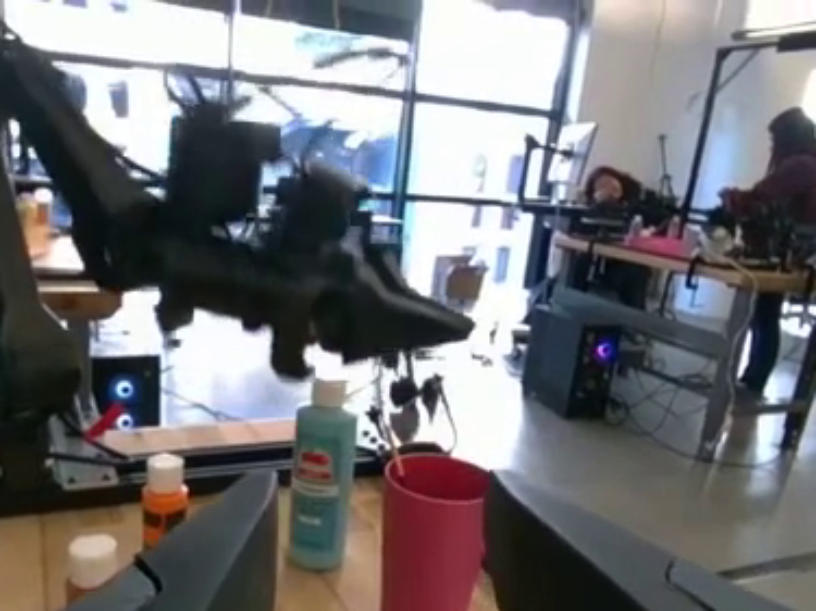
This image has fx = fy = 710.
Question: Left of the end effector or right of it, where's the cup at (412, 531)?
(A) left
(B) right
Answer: (B)

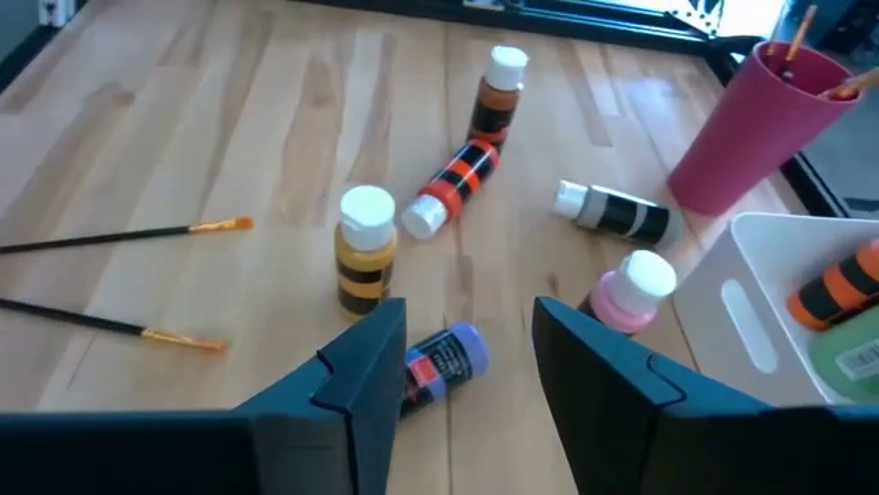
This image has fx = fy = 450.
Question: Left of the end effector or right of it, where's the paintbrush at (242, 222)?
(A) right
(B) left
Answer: (B)

